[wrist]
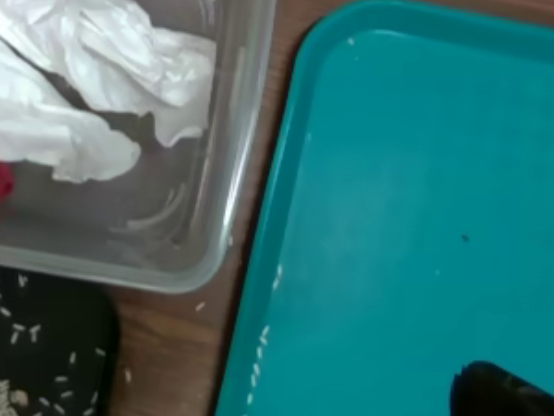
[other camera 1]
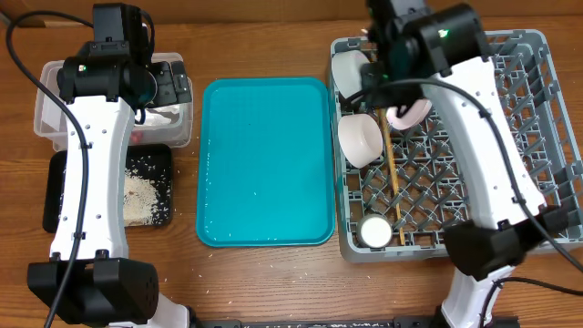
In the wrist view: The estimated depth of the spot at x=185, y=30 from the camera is 0.33 m.
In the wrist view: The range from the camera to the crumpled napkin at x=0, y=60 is 0.28 m.
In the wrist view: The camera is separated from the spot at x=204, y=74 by 0.31 m.
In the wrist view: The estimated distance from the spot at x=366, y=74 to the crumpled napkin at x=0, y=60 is 0.20 m.
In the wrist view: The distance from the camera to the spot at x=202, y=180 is 0.33 m.
